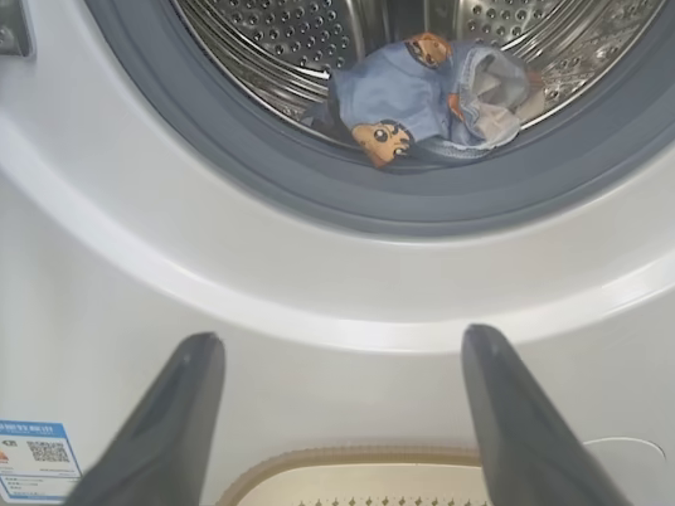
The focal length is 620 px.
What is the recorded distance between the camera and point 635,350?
0.381m

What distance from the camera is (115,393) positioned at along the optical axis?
39.9cm

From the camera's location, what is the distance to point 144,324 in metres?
0.359

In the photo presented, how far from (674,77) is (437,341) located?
19.6cm

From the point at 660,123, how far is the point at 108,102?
0.889 ft

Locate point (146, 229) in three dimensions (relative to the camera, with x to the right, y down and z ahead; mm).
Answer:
(-104, -12, 335)

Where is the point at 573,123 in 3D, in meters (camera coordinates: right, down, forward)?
(0.130, -0.071, 0.333)

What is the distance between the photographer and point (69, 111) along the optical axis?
0.294 m

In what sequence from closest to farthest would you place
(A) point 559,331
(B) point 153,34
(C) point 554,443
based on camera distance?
(C) point 554,443 → (B) point 153,34 → (A) point 559,331

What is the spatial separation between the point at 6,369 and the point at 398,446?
0.842 ft

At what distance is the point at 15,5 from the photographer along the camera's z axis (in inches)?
10.28

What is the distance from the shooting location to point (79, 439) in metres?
0.431

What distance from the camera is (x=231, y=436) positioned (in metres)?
0.425

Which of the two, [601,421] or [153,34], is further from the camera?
[601,421]

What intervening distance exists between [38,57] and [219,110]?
0.084 m

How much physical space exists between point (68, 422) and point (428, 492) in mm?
249

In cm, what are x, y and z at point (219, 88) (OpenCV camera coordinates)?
(-5.9, -8.2, 30.6)

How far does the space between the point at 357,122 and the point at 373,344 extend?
0.440ft

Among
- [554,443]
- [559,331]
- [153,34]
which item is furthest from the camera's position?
[559,331]

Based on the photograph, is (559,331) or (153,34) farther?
(559,331)

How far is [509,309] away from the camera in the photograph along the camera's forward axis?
0.378 meters

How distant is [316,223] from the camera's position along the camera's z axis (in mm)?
340

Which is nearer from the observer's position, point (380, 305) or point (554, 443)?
point (554, 443)
